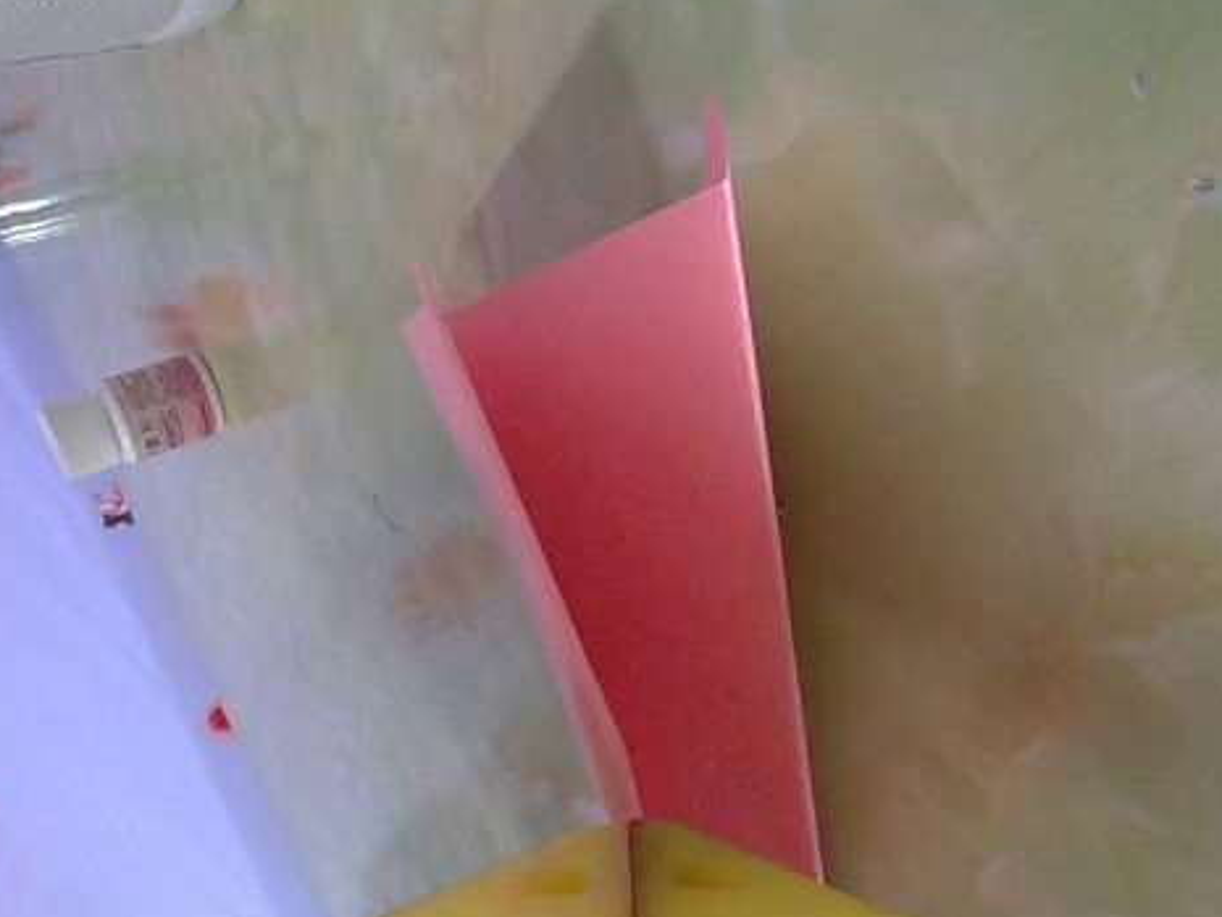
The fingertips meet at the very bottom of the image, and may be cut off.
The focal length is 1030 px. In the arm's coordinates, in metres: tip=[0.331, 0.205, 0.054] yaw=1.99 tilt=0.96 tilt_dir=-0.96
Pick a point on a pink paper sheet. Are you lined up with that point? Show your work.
Pink paper sheet: at (595, 392)
Spot straight below the gripper: (929, 678)
Error right in the picture ≈ -0.037 m
Error up in the picture ≈ 0.025 m
Picture right, in the arm's axes = (cos(yaw), sin(yaw)) = (cos(1.99), sin(1.99)) = (-0.407, 0.913)
Picture up, in the arm's axes = (-sin(yaw), cos(yaw)) = (-0.913, -0.407)
Move = error right × picture right + error up × picture up = -0.037 × (-0.407, 0.913) + 0.025 × (-0.913, -0.407) = (-0.008, -0.044) m
Goal = tip + move = (0.331, 0.205) + (-0.008, -0.044) = (0.323, 0.161) m
Distance to move = √((-0.008)² + (-0.044)²) = 0.045 m
Lined up (within 0.02 m)? 0.045 ≥ 0.02, so no
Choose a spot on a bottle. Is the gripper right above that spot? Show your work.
Bottle: at (169, 405)
Spot straight below the gripper: (929, 678)
Error right in the picture ≈ -0.268 m
Error up in the picture ≈ -0.076 m (measured in the arm's xy plane; from this camera angle, the point appears above the landing spot)
Picture right, in the arm's axes = (cos(yaw), sin(yaw)) = (cos(1.99), sin(1.99)) = (-0.407, 0.913)
Picture up, in the arm's axes = (-sin(yaw), cos(yaw)) = (-0.913, -0.407)
Move = error right × picture right + error up × picture up = -0.268 × (-0.407, 0.913) + (-0.076) × (-0.913, -0.407) = (0.178, -0.214) m
Goal = tip + move = (0.331, 0.205) + (0.178, -0.214) = (0.509, -0.009) m
Distance to move = √(0.178² + (-0.214)²) = 0.278 m
Lined up (within 0.02 m)? 0.278 ≥ 0.02, so no
